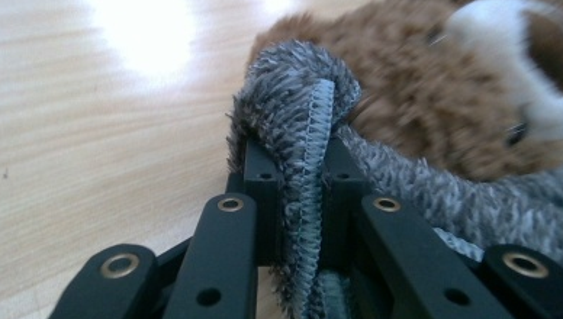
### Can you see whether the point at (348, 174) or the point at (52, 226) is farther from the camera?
That would be the point at (52, 226).

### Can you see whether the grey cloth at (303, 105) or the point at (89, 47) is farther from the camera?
That would be the point at (89, 47).

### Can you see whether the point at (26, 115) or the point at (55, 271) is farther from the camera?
That would be the point at (26, 115).

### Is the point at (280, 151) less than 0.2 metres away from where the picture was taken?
yes

